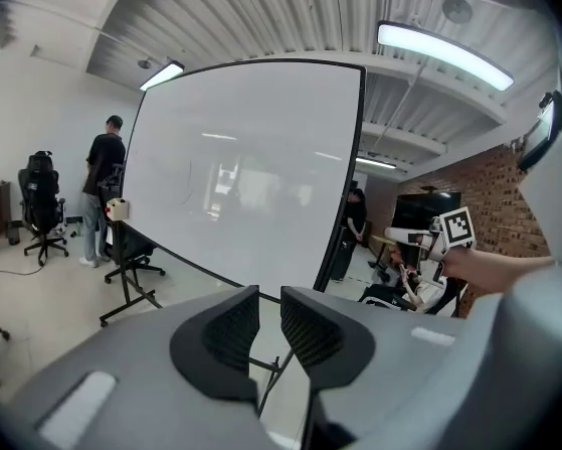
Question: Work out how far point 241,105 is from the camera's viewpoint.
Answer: 42.5 cm.

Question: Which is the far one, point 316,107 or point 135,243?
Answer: Point 135,243.

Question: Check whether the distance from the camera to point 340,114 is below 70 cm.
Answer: Yes.

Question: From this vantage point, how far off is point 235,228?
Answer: 50.5 cm.

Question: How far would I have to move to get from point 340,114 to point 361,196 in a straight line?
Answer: 221.3 cm.

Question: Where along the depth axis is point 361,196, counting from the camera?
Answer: 228.5 cm.

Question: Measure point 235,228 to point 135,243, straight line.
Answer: 122.9 cm.

